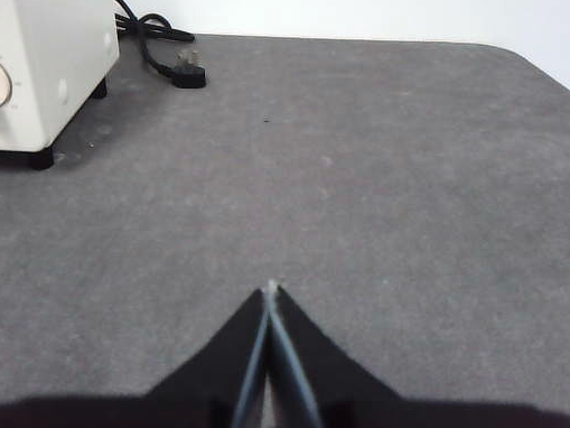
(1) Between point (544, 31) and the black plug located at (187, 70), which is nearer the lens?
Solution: black plug located at (187, 70)
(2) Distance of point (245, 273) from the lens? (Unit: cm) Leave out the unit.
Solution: 30.9
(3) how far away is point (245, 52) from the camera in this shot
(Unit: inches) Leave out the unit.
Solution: 25.7
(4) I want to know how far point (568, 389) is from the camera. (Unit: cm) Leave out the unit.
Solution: 26.0
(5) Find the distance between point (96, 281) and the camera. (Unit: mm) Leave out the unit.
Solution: 294
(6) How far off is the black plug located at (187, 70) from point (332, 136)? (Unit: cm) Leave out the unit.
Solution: 18.6
